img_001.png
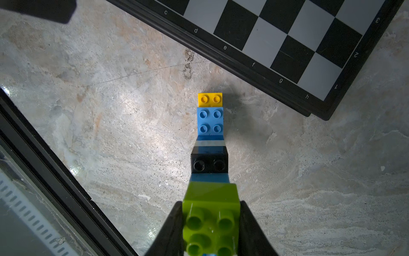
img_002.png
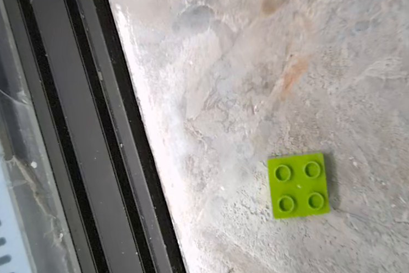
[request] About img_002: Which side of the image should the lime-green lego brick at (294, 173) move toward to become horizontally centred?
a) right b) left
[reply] b) left
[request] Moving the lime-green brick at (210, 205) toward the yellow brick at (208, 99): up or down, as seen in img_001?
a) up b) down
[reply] a) up
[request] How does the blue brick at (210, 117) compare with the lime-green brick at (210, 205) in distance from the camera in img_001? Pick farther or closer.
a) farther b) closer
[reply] a) farther
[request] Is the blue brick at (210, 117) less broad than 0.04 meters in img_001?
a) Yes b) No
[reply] a) Yes
